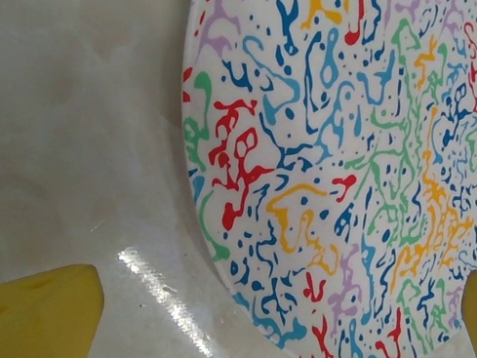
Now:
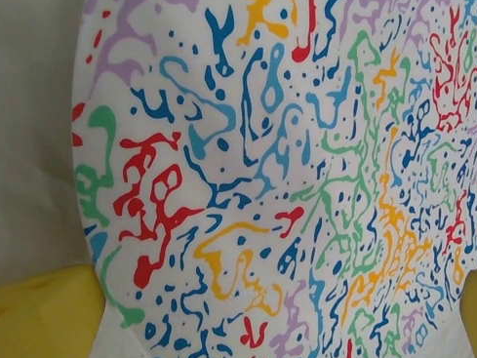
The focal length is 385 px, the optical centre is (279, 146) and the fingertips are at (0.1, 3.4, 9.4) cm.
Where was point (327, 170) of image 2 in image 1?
[376, 143]
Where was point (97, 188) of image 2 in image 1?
[198, 139]
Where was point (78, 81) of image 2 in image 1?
[188, 49]
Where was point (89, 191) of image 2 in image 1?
[193, 140]
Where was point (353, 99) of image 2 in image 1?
[397, 80]
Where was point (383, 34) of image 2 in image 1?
[422, 22]
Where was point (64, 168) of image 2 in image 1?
[178, 118]
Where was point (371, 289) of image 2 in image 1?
[417, 261]
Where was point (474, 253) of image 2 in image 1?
out of view
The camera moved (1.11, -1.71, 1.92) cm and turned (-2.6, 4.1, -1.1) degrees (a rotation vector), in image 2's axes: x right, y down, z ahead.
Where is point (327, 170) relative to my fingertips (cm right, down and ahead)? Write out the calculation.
Same point in image 1: (376, 143)
Lens distortion: small
Corrected for the turn = (376, 143) rotated by (2.6, -4.1, 1.1) degrees = (347, 127)
Disparity in y = 127 - 170 = -43 px
Pixels from centre = 127 - 146 = -19 px
Depth = (focal length · move down - pixels from centre · move ahead) / disparity = (385 · (-1.71) - (-19) · 1.92) / (-43) = (-658.35 - (-36.48)) / (-43) = -621.87 / (-43) = 14.5 cm
Right of the camera = (x - centre x) · depth / focal length = (327 - 279) · 14.5 / 385 = 1.8 cm
Down from the camera = (y - centre y) · depth / focal length = (170 - 146) · 14.5 / 385 = 0.9 cm
From the fingertips = (right, down, depth) - fingertips = (1.8, 0.9, 14.5) - (0.1, 3.4, 9.4) = (1.7, -2.5, 5.1) cm
Between the fingers? no
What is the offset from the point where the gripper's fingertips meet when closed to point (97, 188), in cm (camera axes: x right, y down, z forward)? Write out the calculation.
Same point in image 1: (198, 139)
Lens distortion: small
Corrected for the turn = (198, 139) rotated by (2.6, -4.1, 1.1) degrees = (169, 119)
Disparity in x = 169 - 97 = 72 px
Pixels from centre = 169 - 279 = -110 px
Depth = (focal length · move right - pixels from centre · move ahead) / disparity = (385 · 1.11 - (-110) · 1.92) / 72 = (427.35 - (-211.2)) / 72 = 638.55 / 72 = 8.9 cm
Right of the camera = (x - centre x) · depth / focal length = (97 - 279) · 8.9 / 385 = -4.2 cm
Down from the camera = (y - centre y) · depth / focal length = (188 - 146) · 8.9 / 385 = 1.0 cm
From the fingertips = (right, down, depth) - fingertips = (-4.2, 1.0, 8.9) - (0.1, 3.4, 9.4) = (-4.3, -2.4, -0.5) cm
Between the fingers? no
